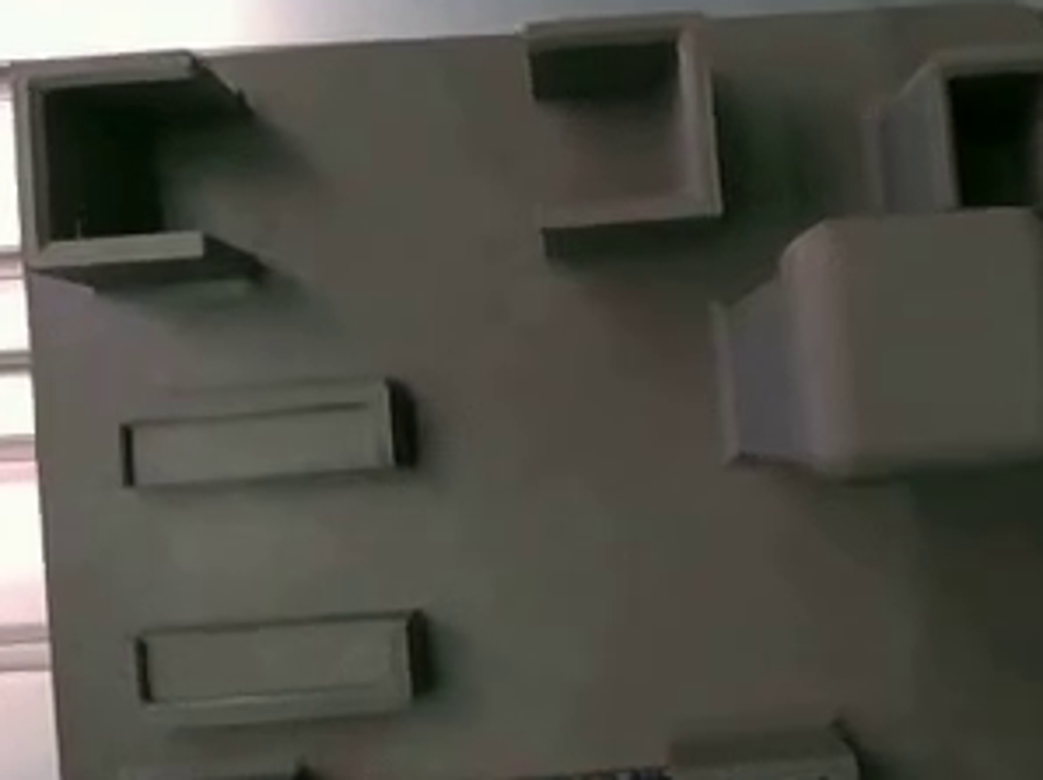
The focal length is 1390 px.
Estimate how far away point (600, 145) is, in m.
0.287
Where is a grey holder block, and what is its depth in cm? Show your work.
Pixel: (901, 348)
Edges: (884, 220), (905, 471)
Span in the image = √((905 - 884)² + (471 - 220)²) = 252 px
Physical span ≈ 2.7 cm
Depth = focal length × physical span / span in the image = 1390 × 2.7 / 252 = 14.9 cm
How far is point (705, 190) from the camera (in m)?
0.249
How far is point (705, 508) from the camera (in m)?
0.286
